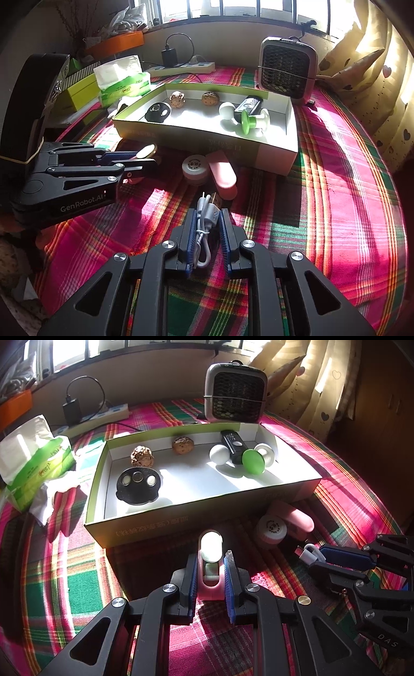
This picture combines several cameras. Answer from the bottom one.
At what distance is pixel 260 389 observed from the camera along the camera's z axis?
240 millimetres

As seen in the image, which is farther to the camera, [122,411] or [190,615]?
[122,411]

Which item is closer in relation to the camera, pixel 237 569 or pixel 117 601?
pixel 117 601

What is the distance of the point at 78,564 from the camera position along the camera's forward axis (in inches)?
4.43

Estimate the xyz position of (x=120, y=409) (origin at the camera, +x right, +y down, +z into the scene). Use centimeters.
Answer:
(-21.4, -24.8, 32.3)

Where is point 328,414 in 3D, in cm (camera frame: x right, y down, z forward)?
(62.6, -49.0, 59.1)

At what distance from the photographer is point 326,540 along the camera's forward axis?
14.8cm

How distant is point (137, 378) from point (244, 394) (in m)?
0.39

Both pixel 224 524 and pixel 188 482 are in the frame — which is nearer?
pixel 224 524

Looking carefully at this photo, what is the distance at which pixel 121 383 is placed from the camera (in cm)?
37.4

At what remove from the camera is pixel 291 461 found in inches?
7.88

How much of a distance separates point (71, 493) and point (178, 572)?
0.18 m

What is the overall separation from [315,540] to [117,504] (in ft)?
0.69

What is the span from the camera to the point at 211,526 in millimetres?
150

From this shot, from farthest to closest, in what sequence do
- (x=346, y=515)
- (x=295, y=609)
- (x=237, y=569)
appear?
(x=346, y=515), (x=237, y=569), (x=295, y=609)

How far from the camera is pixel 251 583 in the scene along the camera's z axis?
83mm

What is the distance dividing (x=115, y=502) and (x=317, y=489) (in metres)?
0.26

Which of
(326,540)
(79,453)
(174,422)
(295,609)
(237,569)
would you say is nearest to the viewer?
(295,609)

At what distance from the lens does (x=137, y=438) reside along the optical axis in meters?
0.20

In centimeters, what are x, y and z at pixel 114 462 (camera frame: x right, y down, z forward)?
(-13.0, -6.5, 20.5)

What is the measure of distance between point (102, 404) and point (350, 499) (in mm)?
551

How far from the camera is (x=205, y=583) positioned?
99mm
